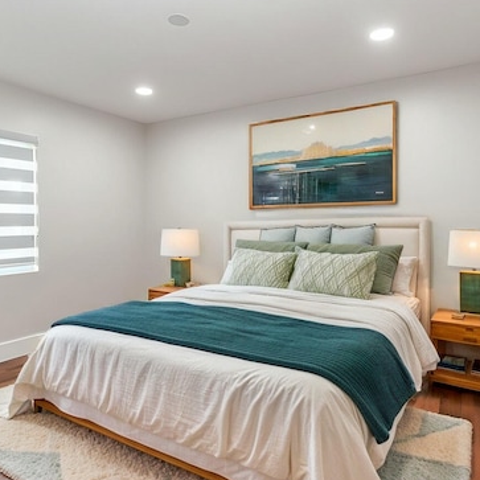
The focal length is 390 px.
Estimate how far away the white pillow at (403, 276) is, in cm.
312.9
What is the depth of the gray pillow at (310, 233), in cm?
357.2
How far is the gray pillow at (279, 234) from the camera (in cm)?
378.5
